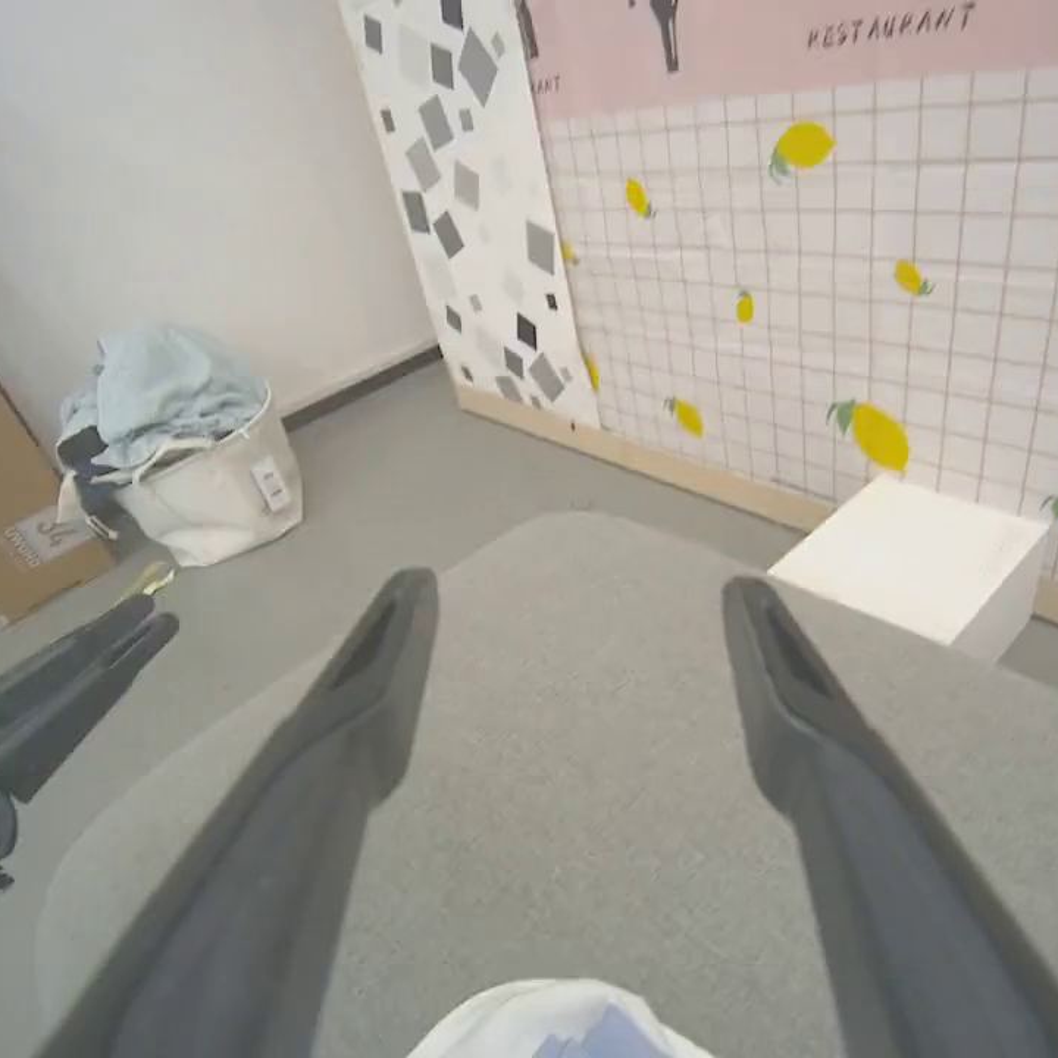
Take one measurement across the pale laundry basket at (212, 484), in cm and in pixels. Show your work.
Real size ≈ 23.2 cm
Edges: (190, 439), (245, 549)
Size in pixels = √((245 − 190)² + (549 − 439)²) = 123 px
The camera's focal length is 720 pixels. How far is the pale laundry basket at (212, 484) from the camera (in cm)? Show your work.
Distance from the camera = focal length × real size ÷ size in pixels = 720 × 23.2 ÷ 123 = 135.8 cm
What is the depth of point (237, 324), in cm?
170.4
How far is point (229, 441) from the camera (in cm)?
135.4
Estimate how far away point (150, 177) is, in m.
1.493
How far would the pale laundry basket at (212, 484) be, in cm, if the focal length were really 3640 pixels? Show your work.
Distance from the camera = focal length × real size ÷ size in pixels = 3640 × 23.2 ÷ 123 = 686.6 cm
